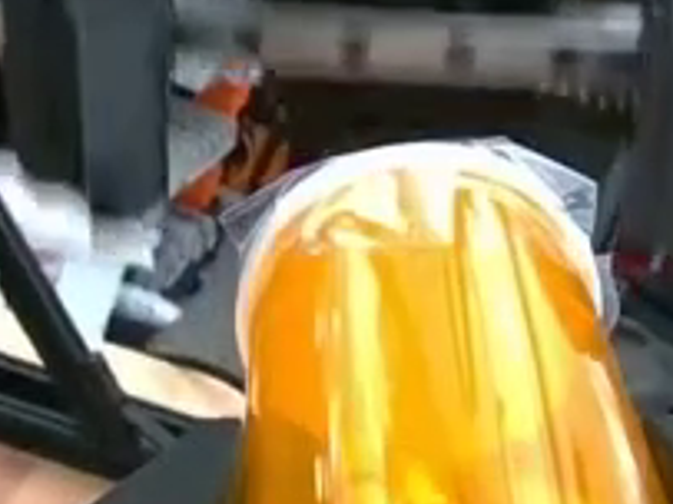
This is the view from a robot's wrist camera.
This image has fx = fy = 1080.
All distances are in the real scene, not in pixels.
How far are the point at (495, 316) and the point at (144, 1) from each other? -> approx. 3.8 inches
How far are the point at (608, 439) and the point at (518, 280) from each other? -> approx. 0.9 inches
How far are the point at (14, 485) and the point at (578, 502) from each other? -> approx. 21.1 inches
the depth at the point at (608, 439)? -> approx. 3.5 inches
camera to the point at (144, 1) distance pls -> approx. 6.8 inches
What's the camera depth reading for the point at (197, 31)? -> approx. 8.0 inches
